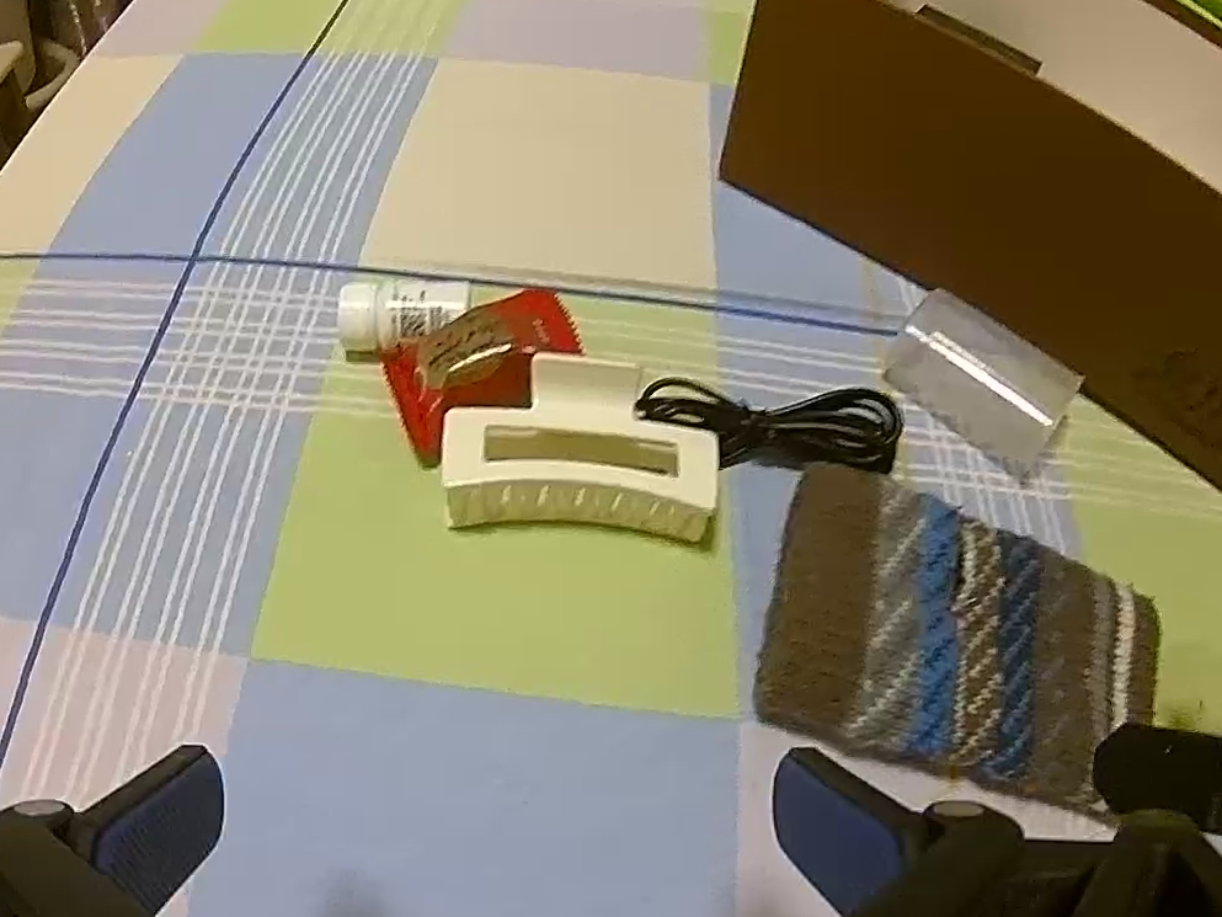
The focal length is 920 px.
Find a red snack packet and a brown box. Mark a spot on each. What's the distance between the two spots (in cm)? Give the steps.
Red snack packet: at (478, 355), depth ≈ 29.8 cm
Brown box: at (956, 94), depth ≈ 28.8 cm
Offset in the image plane ≈ 21.0 cm
Depth offset = 29.8 − 28.8 = 1.0 cm
Straight-line distance = √(offset in the image plane² + depth offset²) = √(21.0² + 1.0²) = 21.0 cm
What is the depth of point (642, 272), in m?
0.364
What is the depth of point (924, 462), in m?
0.320
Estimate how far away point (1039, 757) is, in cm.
23.4
